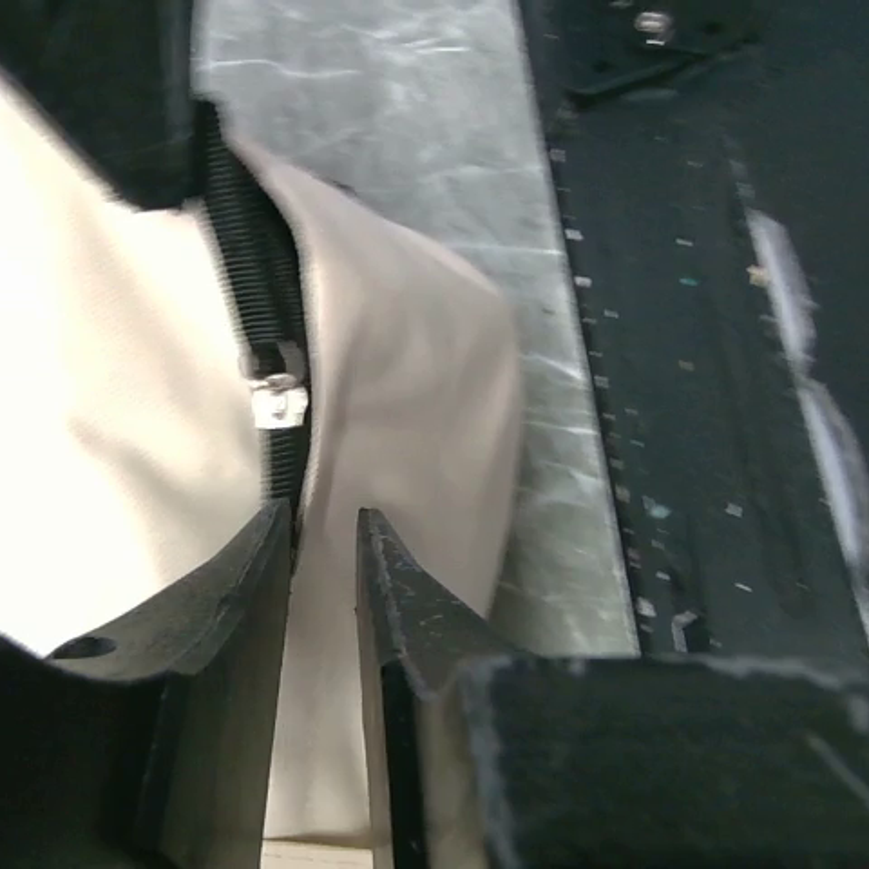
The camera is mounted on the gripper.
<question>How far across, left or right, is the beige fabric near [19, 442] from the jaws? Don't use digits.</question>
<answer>Three inches to the left</answer>
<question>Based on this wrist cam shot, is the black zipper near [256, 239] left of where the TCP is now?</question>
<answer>Yep</answer>
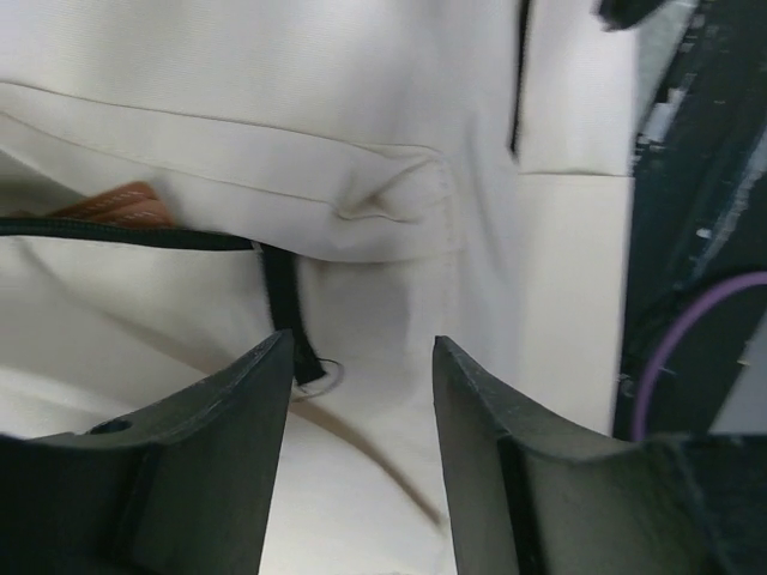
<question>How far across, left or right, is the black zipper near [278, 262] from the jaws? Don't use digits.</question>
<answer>One inch to the left</answer>
